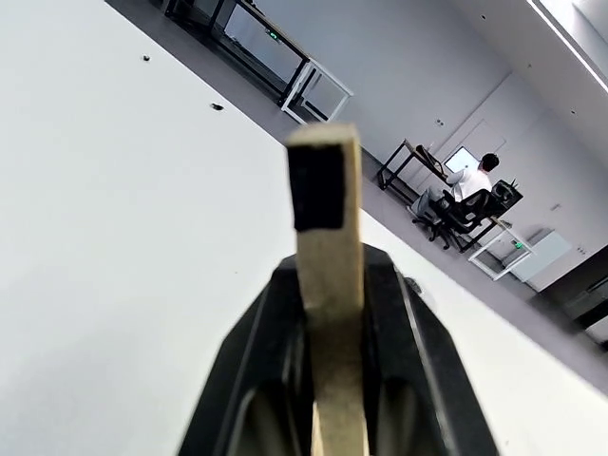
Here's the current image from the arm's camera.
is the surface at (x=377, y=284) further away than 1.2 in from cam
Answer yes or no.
yes
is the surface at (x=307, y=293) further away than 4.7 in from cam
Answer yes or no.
no
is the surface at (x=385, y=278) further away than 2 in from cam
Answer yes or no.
yes
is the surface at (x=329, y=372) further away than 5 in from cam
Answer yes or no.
no
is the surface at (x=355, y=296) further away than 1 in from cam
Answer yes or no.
yes
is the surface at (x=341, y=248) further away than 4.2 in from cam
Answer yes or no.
no
